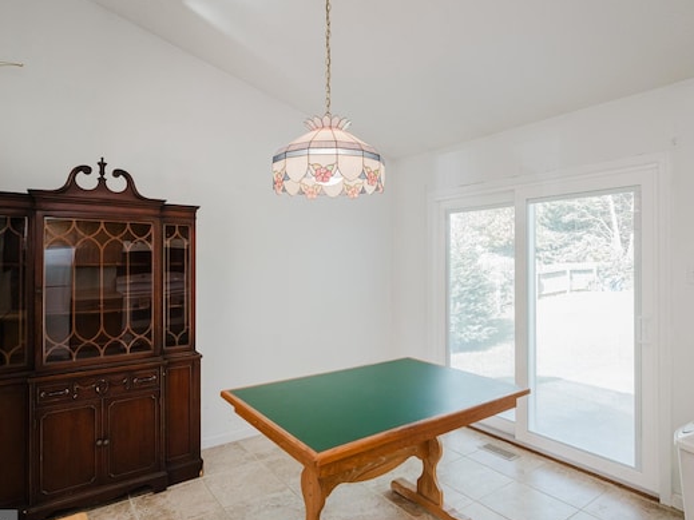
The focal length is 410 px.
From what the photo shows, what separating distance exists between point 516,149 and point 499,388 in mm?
2001

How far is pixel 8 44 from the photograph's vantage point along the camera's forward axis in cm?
271

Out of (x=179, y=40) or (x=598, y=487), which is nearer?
(x=598, y=487)

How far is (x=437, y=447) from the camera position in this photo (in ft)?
8.32

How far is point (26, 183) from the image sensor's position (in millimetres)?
2753

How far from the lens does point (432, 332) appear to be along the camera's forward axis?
416cm

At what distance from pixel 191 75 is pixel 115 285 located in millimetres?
1814

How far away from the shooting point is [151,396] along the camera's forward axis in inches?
109

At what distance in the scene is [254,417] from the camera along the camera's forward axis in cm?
195

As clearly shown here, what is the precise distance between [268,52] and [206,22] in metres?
0.46

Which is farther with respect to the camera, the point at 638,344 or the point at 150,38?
the point at 150,38

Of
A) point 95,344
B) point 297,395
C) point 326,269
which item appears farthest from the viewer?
point 326,269

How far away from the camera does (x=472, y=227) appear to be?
3850mm

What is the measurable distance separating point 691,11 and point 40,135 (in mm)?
3861

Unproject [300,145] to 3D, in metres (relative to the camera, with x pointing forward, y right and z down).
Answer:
(1.77, -0.20, -0.50)

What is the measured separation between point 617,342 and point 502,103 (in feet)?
6.22

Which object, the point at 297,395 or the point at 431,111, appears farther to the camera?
the point at 431,111

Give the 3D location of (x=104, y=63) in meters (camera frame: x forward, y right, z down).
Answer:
(3.03, -1.77, -1.44)

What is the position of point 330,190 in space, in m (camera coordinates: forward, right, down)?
(2.03, -0.08, -0.34)

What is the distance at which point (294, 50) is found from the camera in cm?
302

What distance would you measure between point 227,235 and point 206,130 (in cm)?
89

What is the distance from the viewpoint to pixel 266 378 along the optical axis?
374cm

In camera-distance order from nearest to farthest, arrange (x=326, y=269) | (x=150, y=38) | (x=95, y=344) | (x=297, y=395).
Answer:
(x=297, y=395), (x=95, y=344), (x=150, y=38), (x=326, y=269)
